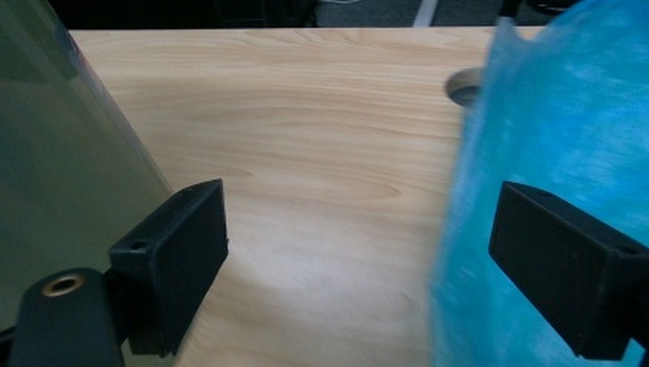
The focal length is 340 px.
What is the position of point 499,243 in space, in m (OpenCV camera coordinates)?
(0.049, 0.017, 0.094)

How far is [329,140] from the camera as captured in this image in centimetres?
23.2

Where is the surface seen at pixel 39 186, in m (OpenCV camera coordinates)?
(-0.089, 0.001, 0.104)

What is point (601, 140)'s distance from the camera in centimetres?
18.5

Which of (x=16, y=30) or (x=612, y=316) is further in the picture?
(x=16, y=30)

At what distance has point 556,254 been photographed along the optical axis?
0.242 ft

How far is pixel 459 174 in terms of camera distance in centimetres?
19.1

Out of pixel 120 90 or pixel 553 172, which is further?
pixel 120 90

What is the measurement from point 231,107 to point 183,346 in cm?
18.1

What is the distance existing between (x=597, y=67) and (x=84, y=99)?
0.274 metres

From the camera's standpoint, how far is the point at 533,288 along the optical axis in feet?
0.265

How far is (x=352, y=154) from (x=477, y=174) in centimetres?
7.7

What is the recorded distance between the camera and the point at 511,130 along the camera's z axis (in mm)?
194

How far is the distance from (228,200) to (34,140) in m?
0.121

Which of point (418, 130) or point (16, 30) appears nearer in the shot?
point (16, 30)

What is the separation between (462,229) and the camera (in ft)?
0.551

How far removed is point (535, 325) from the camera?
0.136m

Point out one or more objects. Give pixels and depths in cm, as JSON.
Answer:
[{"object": "bucket wall", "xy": [59, 138], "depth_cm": 10.4}, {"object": "blue bag", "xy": [555, 138], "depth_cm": 19.1}]
